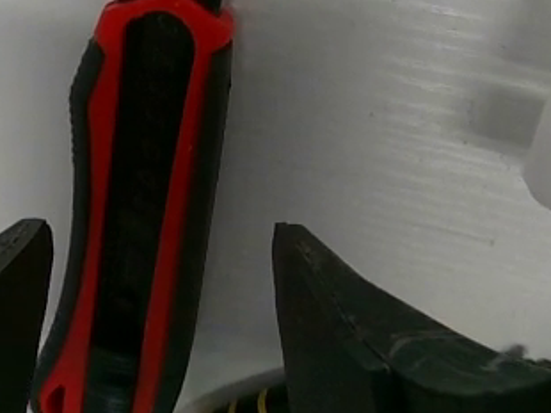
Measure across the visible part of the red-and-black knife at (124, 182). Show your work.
Real span ≈ 3.1 cm
Edge pixels: (75, 176), (214, 194)
Span in the image = sqrt((214 - 75)^2 + (194 - 176)^2) = 140 px
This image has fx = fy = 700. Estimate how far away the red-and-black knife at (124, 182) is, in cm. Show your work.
Depth = focal length * real span / span in the image = 700 * 3.1 / 140 = 15.5 cm
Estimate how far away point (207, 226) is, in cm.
15.7
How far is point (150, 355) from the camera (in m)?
0.170
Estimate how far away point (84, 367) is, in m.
0.177
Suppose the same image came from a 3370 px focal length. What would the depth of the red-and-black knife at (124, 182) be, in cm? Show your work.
Depth = focal length * real span / span in the image = 3370 * 3.1 / 140 = 74.6 cm
